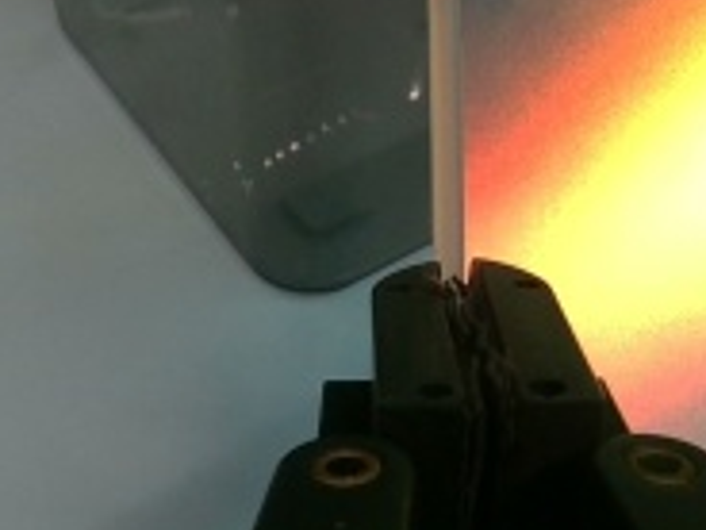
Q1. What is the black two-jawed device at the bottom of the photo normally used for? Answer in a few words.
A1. Grasping and holding objects

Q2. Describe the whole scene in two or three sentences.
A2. A black two-jawed gripper reaches up from the bottom of the view, with a thin, pale strip standing between its jaws. To the left, a dark grey, smoky-looking object with a rounded corner rests on a pale blue-grey surface. The right side is filled with a bright, grainy glow of yellow, orange and red.

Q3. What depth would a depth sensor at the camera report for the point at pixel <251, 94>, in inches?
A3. 7.2 in.

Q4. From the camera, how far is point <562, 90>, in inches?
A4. 4.3 in.

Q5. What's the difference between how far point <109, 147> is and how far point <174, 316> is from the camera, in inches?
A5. 1.6 in.

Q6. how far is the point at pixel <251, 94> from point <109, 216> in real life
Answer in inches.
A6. 3.4 in.

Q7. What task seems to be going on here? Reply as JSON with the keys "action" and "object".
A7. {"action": "holding in a gripper", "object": "thin pale strip or panel seen edge-on"}

